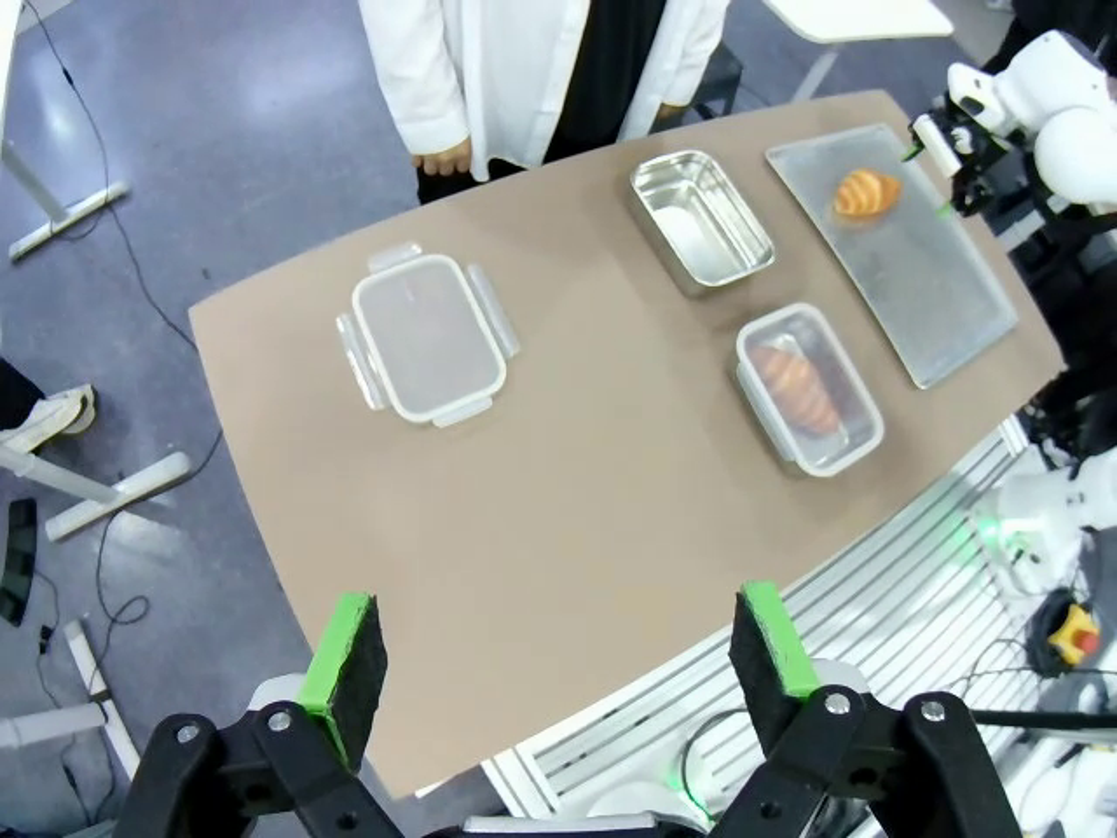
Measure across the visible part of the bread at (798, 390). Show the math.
Actual size: about 12.1 cm
Endpoints: (773, 347), (823, 433)
Size in pixels = sqrt((823 - 773)^2 + (433 - 347)^2) = 99 px
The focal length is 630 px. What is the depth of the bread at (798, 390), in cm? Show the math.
Depth = focal length * actual size / size in pixels = 630 * 12.1 / 99 = 77.0 cm
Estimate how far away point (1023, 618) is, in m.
0.85
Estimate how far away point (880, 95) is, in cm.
95.1
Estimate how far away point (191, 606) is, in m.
1.35
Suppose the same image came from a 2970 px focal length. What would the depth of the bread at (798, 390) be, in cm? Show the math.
Depth = focal length * actual size / size in pixels = 2970 * 12.1 / 99 = 363.0 cm
